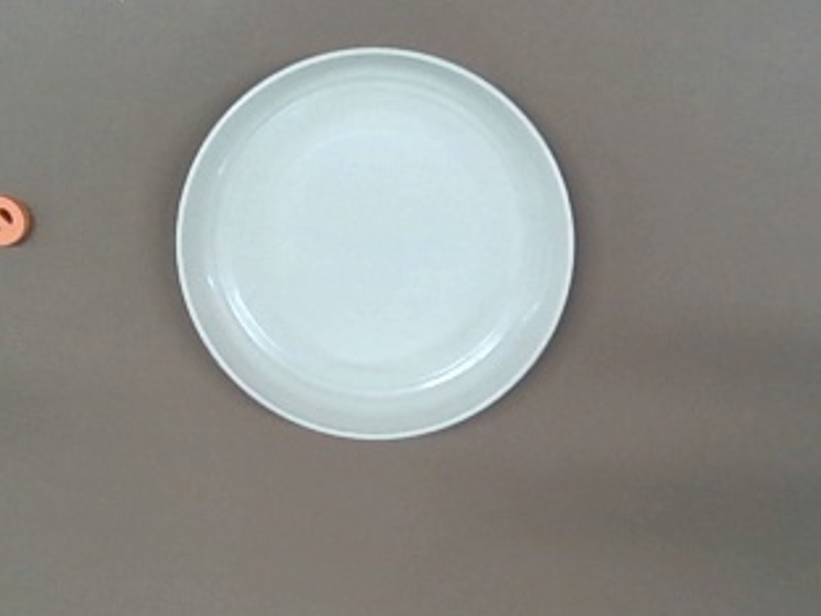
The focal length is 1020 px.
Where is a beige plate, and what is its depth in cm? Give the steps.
Pixel: (377, 246)
Edge pixels: (174, 244), (574, 244)
Span in pixels = 574 - 174 = 400 px
True span ≈ 20.0 cm
Distance = focal length * true span / span in pixels = 1020 * 20.0 / 400 = 51.0 cm
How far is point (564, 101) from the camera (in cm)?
51.4
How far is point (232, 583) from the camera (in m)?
0.585
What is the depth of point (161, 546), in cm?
58.0
